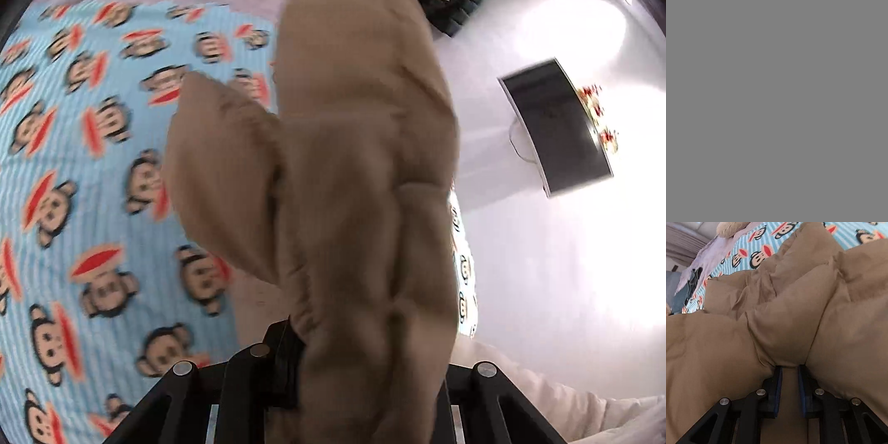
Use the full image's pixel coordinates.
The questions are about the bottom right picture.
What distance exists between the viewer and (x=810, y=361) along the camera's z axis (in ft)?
0.382

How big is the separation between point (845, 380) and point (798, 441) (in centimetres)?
7.7

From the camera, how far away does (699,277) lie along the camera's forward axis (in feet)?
2.095

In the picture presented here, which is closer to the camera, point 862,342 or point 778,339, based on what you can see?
point 862,342

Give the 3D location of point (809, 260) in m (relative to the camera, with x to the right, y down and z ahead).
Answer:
(0.042, -0.102, 0.143)

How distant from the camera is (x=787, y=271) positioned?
150 millimetres

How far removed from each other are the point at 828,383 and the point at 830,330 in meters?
0.052

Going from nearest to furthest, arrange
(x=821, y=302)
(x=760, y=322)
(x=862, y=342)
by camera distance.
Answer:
(x=862, y=342) → (x=821, y=302) → (x=760, y=322)

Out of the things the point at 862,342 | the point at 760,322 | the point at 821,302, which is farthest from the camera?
the point at 760,322

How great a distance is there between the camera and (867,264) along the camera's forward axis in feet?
0.319

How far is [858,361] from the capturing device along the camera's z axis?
0.271 ft

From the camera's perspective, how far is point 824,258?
136mm

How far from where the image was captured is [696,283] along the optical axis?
0.651 m

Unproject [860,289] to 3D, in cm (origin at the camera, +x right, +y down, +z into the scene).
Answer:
(8.8, -4.9, 10.0)

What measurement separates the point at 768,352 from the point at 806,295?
0.069m

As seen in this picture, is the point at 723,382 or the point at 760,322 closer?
the point at 723,382

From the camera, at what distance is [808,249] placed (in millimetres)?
146

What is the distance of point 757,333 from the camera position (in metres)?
0.126

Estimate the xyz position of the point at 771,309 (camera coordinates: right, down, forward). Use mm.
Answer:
(-6, -25, 128)

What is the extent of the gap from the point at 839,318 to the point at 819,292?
3.2cm

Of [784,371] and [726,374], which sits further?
[784,371]

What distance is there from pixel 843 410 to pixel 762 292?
16.1 cm
